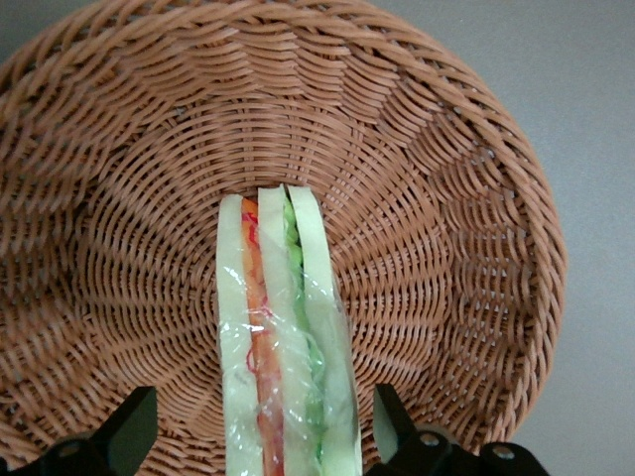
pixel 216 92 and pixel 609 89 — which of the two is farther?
pixel 609 89

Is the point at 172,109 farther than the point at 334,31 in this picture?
Yes

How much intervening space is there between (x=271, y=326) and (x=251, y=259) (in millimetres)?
32

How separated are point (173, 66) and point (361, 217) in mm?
114

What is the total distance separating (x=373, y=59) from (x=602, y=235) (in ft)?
0.601

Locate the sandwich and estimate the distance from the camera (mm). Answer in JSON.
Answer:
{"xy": [283, 336], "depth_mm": 153}

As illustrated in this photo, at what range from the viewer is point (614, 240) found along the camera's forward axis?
233 mm

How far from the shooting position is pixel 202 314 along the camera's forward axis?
0.221 metres

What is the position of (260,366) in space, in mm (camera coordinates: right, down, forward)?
(-23, 48, 149)

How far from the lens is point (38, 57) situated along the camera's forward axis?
14.4cm

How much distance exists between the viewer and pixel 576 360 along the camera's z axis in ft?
0.846

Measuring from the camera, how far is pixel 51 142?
170 mm

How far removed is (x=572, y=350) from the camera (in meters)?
0.255

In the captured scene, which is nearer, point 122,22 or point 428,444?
point 428,444

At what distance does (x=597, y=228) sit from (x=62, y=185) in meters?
0.298

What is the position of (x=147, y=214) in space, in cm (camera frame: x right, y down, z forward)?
(-9.2, -1.5, 20.4)

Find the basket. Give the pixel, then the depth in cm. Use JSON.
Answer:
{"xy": [447, 249], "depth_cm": 21.8}

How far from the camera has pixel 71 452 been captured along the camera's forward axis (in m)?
0.097

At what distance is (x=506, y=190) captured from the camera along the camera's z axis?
0.170 m
